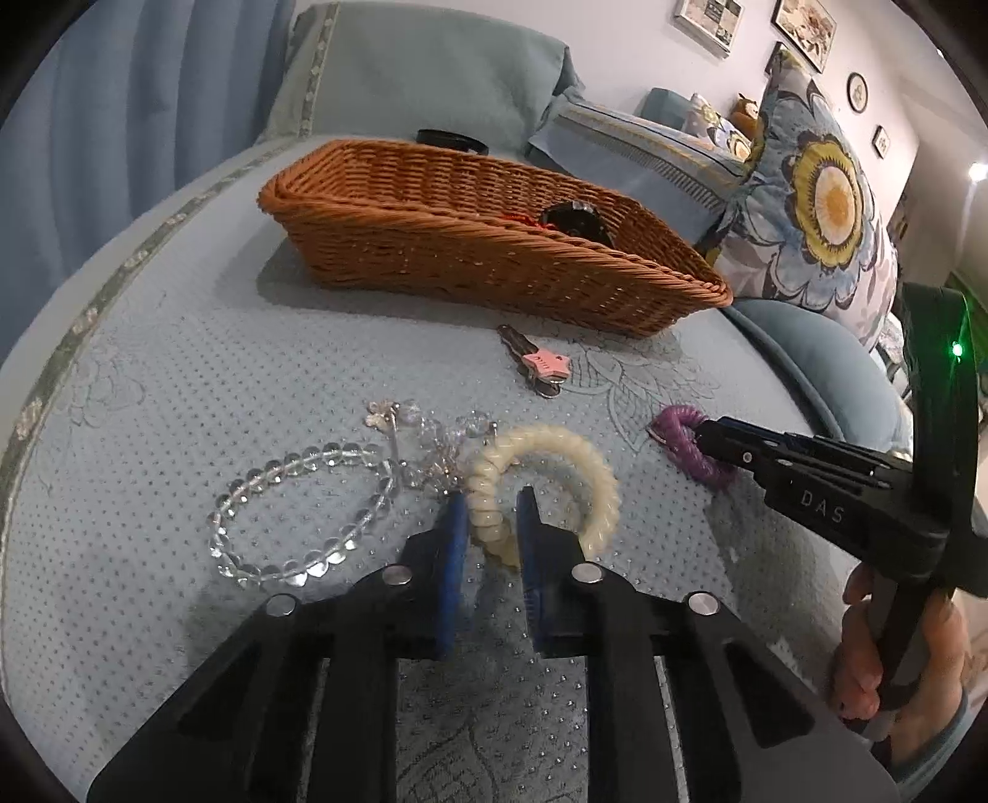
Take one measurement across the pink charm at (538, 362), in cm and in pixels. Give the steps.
True size ~ 2.5 cm
Edges: (522, 357), (570, 373)
Size in pixels = sqrt((570 - 522)**2 + (373 - 357)**2) = 51 px
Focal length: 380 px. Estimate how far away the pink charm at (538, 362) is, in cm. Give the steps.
Distance from the camera = focal length * true size / size in pixels = 380 * 2.5 / 51 = 18.6 cm
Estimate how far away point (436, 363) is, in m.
0.180
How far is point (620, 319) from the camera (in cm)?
23.6
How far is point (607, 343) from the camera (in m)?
0.235
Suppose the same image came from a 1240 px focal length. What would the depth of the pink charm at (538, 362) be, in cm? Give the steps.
Distance from the camera = focal length * true size / size in pixels = 1240 * 2.5 / 51 = 60.8 cm
